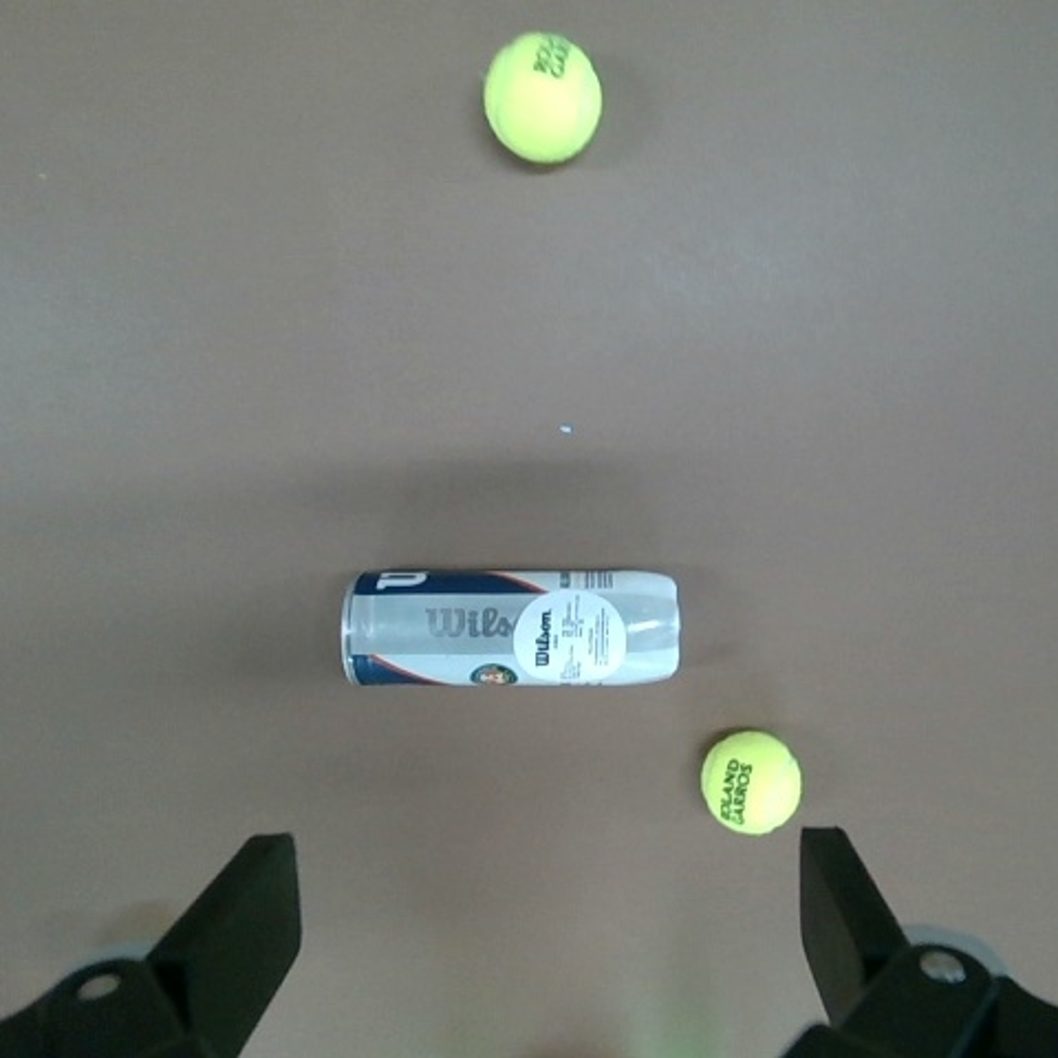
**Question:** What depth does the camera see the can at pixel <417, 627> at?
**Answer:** 53.1 centimeters

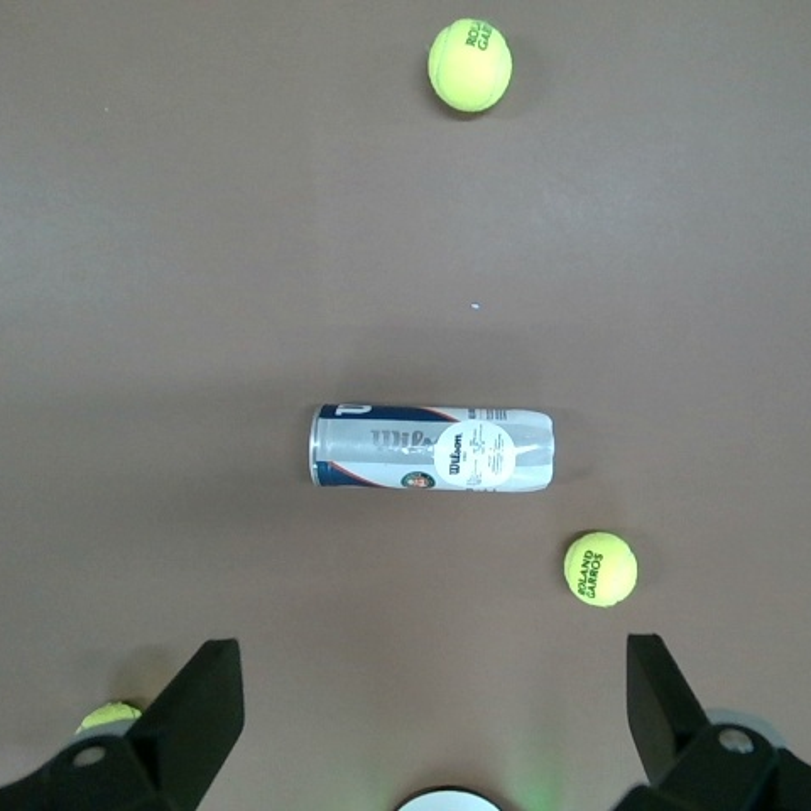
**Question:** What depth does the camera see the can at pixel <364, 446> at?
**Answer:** 56.2 centimeters

